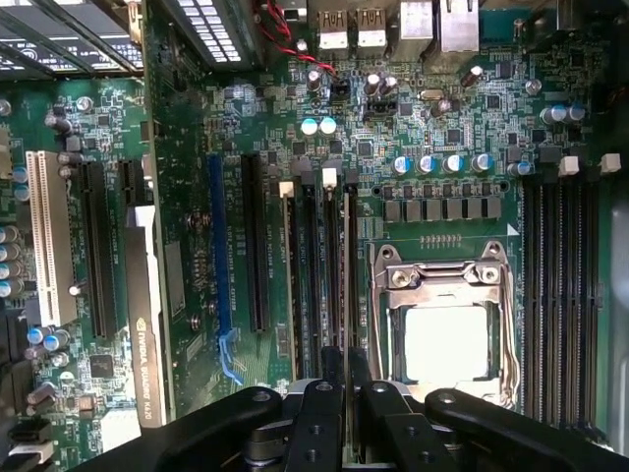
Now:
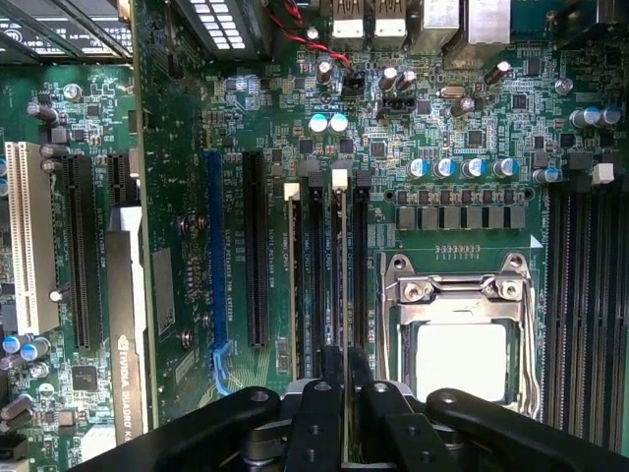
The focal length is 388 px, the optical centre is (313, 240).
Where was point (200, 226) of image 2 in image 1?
[205, 223]
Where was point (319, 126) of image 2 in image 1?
[310, 129]
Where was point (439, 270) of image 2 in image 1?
[424, 259]
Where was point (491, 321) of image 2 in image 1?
[473, 303]
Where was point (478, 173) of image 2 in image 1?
[456, 168]
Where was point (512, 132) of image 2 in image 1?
[487, 129]
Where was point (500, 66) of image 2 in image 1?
[473, 70]
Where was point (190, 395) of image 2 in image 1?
[199, 374]
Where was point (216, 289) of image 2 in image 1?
[220, 281]
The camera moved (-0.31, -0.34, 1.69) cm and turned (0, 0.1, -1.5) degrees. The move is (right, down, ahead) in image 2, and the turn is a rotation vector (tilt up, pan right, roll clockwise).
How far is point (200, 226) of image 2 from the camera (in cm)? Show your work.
In image 1: (205, 223)
Lens distortion: small
With the camera's turn undone = (205, 223) rotated by (0, -0.1, 1.5) degrees = (205, 220)
Parallax in y = 220 - 226 = -6 px, too small to triangulate
Depth ≈ 15.8 cm
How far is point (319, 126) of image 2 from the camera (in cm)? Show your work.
In image 1: (310, 129)
Lens distortion: small
With the camera's turn undone = (310, 129) rotated by (0, -0.1, 1.5) degrees = (312, 129)
Parallax in x = 312 - 319 = -7 px, too small to triangulate
Depth ≈ 17.3 cm
